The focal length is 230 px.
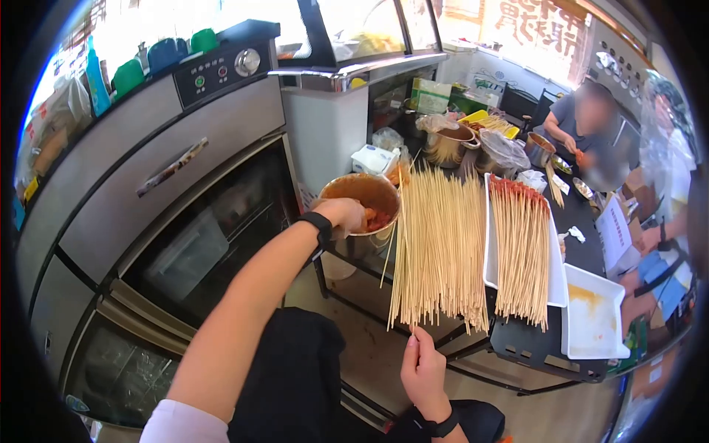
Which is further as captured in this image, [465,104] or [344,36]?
[465,104]

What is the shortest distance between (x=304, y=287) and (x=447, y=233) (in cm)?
64.0

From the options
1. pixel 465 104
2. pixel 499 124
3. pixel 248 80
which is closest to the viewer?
pixel 248 80

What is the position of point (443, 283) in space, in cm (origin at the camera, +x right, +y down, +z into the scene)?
(16.7, 12.3, 42.3)

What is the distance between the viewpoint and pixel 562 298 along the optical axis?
1.112ft

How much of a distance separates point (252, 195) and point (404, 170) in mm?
486

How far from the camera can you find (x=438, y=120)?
59.7cm

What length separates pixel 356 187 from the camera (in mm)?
482

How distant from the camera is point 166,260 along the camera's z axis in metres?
0.362

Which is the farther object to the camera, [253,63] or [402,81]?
[402,81]

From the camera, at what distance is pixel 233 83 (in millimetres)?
339

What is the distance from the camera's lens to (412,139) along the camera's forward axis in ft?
2.870

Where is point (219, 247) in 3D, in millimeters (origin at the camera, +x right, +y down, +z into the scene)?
(-377, 69, 529)

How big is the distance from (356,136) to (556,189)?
0.822 meters

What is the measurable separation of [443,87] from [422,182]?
0.426 meters

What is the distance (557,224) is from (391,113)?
2.524 feet

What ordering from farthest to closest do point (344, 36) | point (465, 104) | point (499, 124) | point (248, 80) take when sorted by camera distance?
1. point (465, 104)
2. point (499, 124)
3. point (344, 36)
4. point (248, 80)

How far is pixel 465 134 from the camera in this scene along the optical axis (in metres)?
0.749

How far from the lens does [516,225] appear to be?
0.470 meters

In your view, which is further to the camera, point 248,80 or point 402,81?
point 402,81

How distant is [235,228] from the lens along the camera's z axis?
0.655 m

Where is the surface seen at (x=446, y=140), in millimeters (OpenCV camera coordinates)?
(266, -250, 633)

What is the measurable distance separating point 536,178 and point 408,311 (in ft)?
2.107
